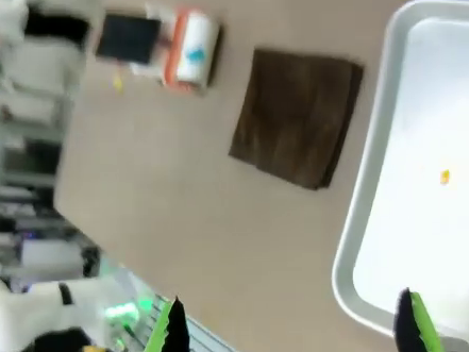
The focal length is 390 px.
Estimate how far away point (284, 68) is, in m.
0.48
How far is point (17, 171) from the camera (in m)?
2.06
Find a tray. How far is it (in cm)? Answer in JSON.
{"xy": [379, 203], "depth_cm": 39.4}
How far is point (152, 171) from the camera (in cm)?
66.5
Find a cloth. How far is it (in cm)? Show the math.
Pixel: (296, 118)
Endpoints: (280, 178), (311, 54)
Size in the image = √((311 − 280)² + (178 − 54)²) = 128 px
Real size ≈ 16.1 cm
Distance = focal length × real size / size in the image = 390 × 16.1 / 128 = 49.1 cm
